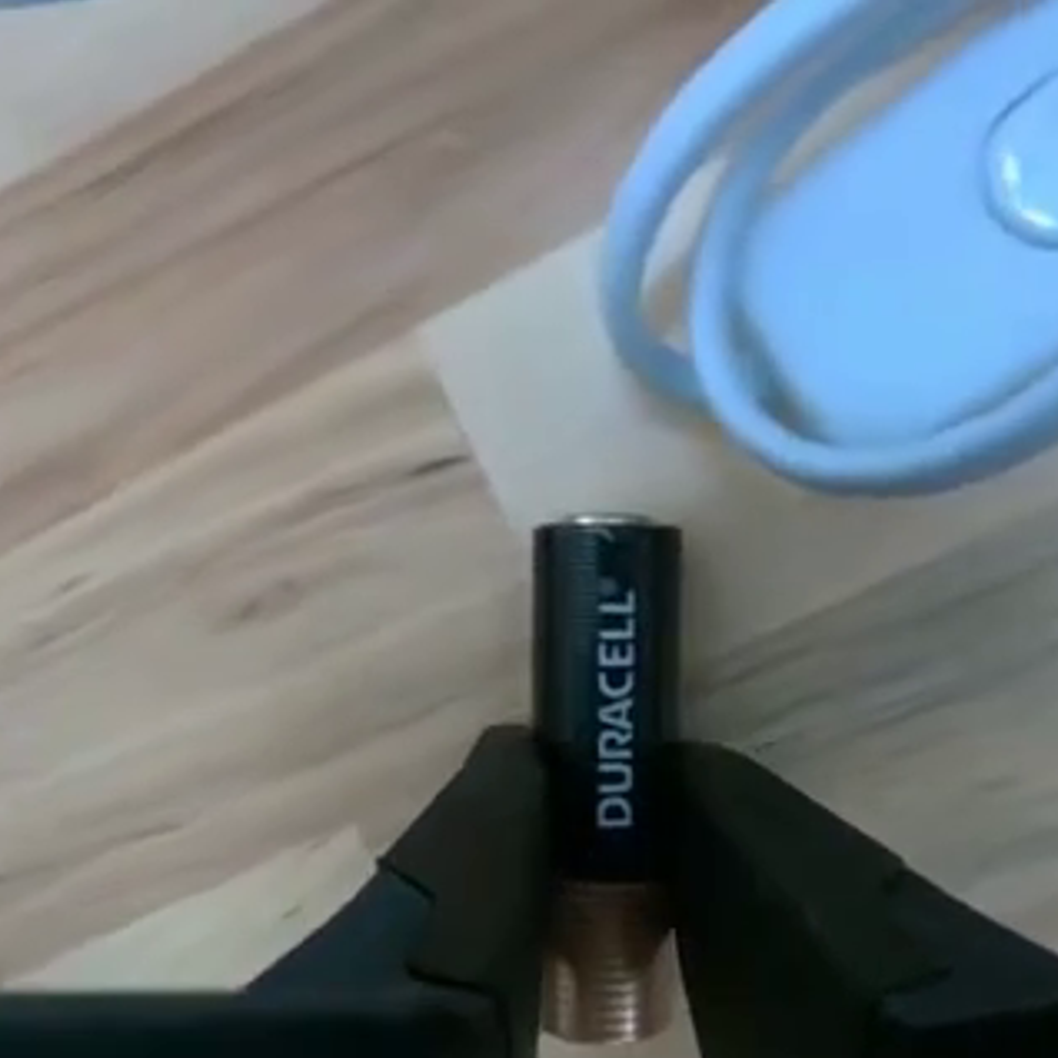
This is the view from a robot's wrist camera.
longest dimension the Duracell battery
44mm
The Duracell battery — depth?
90mm
